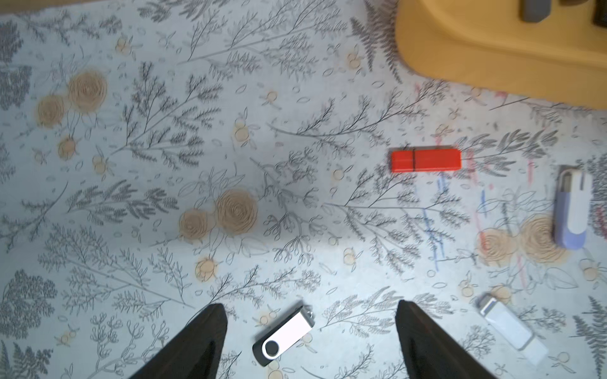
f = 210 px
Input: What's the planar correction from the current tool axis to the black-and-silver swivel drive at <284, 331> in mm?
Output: left: 19 mm, then down: 90 mm
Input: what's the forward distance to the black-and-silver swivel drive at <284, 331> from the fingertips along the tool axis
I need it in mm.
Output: 47 mm
